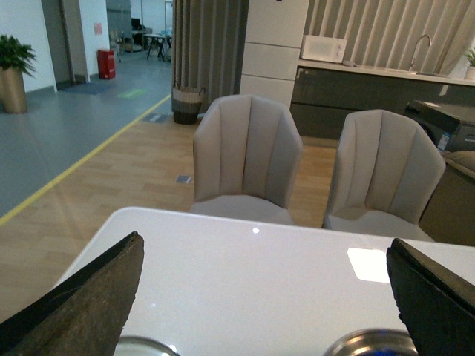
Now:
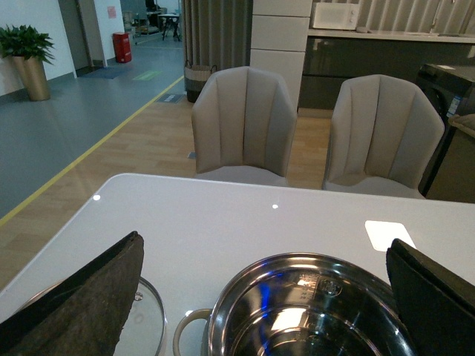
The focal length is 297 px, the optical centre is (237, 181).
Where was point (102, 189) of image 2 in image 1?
[106, 227]
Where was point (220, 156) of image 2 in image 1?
[219, 184]
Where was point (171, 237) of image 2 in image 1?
[195, 290]
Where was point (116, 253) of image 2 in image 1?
on the gripper
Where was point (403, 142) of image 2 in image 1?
[404, 177]
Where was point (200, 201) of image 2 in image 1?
[220, 244]
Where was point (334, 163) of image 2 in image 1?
[337, 196]
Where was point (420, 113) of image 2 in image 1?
[421, 149]
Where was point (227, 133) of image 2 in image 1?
[228, 161]
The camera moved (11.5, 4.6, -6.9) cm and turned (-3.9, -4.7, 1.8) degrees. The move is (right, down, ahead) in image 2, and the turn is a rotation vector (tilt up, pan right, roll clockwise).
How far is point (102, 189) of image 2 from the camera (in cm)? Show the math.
Same point in image 1: (106, 227)
Lens distortion: small
Without the rotation = (106, 227) rotated by (3.9, 4.7, -1.8) degrees = (136, 209)
Shift in x = 136 − 102 = 34 px
Pixels from centre = 136 − 237 = -101 px
Depth = (focal length × move right − pixels from centre × move ahead) / shift = (297 × 11.5 − (-101) × (-6.9)) / 34 = (3415.5 − 696.9) / 34 = 2718.6 / 34 = 80.0 cm
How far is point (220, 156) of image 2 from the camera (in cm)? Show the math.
Same point in image 1: (219, 184)
Lens distortion: small
Without the rotation = (219, 184) rotated by (3.9, 4.7, -1.8) degrees = (243, 164)
Shift in x = 243 − 220 = 23 px
Pixels from centre = 243 − 237 = 6 px
Depth = (focal length × move right − pixels from centre × move ahead) / shift = (297 × 11.5 − 6 × (-6.9)) / 23 = (3415.5 − (-41.4)) / 23 = 3456.9 / 23 = 150.3 cm
